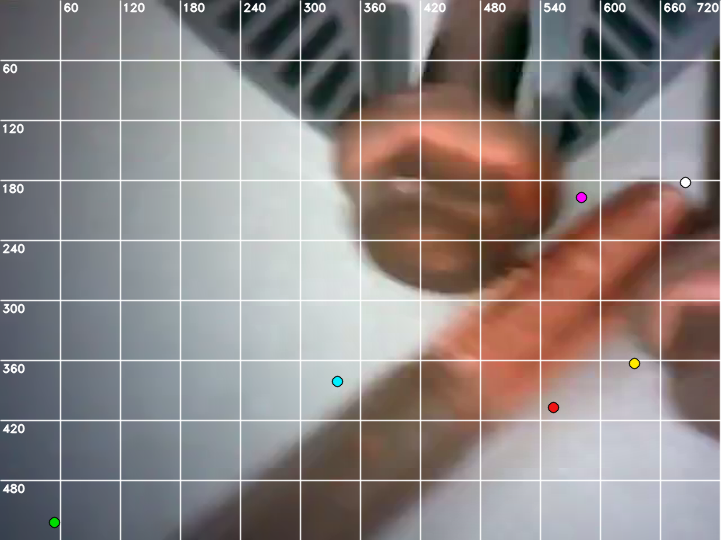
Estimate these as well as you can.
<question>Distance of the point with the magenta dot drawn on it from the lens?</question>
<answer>It's about 137 mm away.</answer>
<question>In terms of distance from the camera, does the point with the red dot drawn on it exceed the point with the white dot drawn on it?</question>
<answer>yes</answer>
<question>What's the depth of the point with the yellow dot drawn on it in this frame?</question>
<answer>Maybe 164 mm.</answer>
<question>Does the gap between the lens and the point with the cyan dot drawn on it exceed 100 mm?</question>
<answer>yes</answer>
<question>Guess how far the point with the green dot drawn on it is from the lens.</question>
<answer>I'd say 150 mm.</answer>
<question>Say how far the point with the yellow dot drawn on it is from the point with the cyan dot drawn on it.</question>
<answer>About 96 mm apart.</answer>
